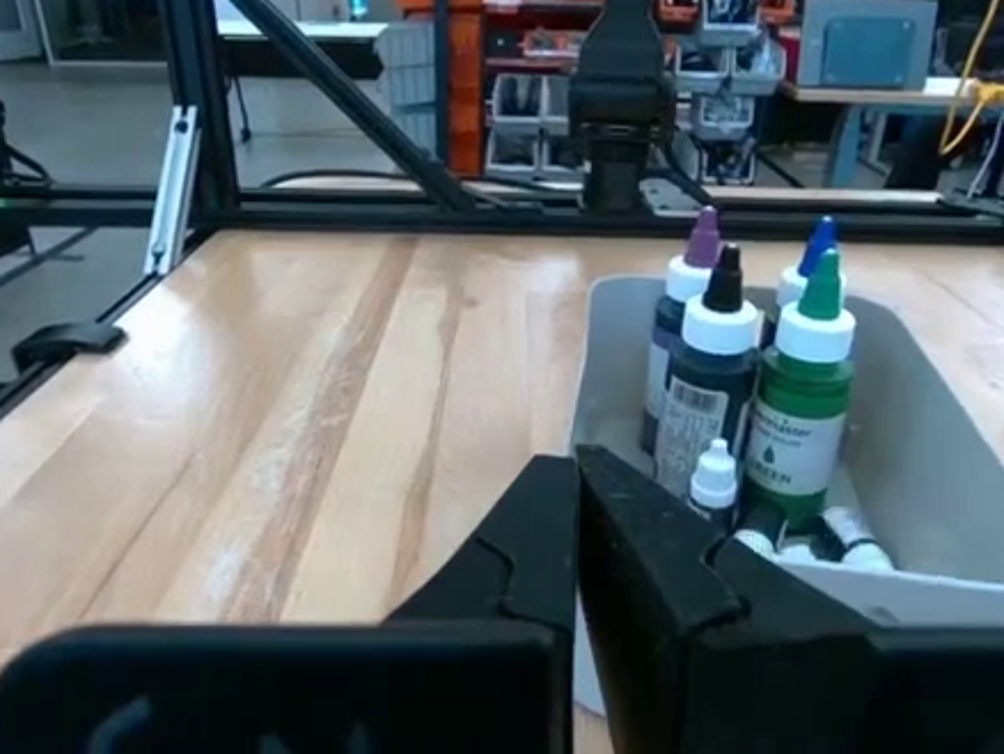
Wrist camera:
> Turn the image upside down: which of the green-tipped bottle at [796, 436] or the purple-tipped bottle at [688, 271] would now appear lower?
the purple-tipped bottle
> If this image were a map with north pointing down, which of the white cap at [714, 480] or the purple-tipped bottle at [688, 271] would lie further north?
the white cap
> With the gripper at the image centre, which of its sides is less likely to bump the green-tipped bottle at [796, 436], left or right?
left
